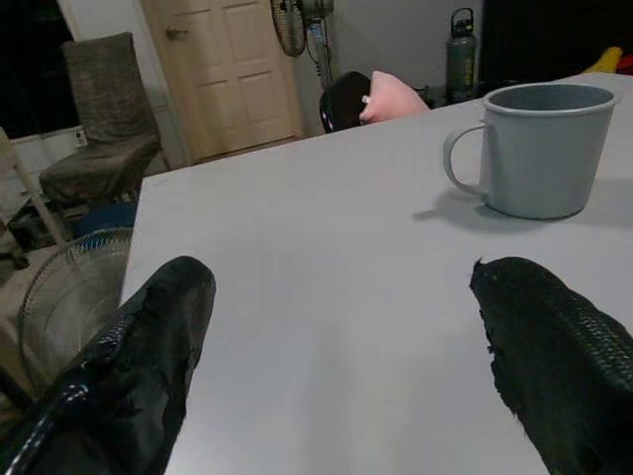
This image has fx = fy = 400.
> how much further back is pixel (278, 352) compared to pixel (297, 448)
51 millimeters.
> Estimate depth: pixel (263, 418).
196 millimeters.
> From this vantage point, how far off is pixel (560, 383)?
68 millimeters.
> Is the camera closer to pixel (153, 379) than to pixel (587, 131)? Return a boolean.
True
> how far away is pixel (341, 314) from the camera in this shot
249 millimeters.
